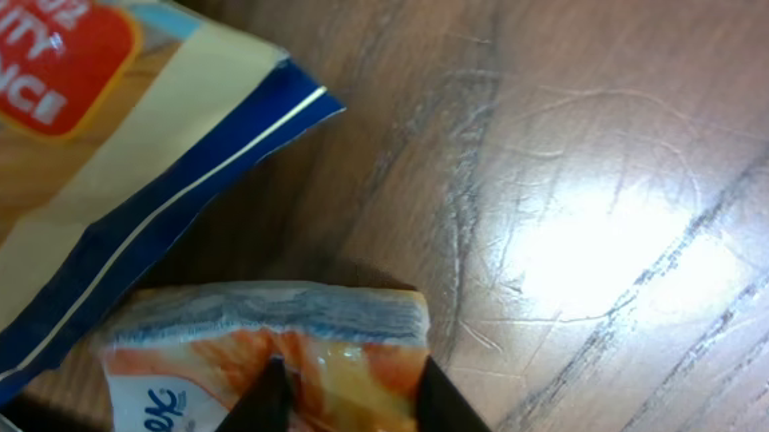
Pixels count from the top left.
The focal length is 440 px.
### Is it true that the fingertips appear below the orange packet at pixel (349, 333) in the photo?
Yes.

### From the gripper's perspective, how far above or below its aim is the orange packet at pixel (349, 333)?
Up: 22 mm.

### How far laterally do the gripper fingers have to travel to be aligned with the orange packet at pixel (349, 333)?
Right: 1 mm.

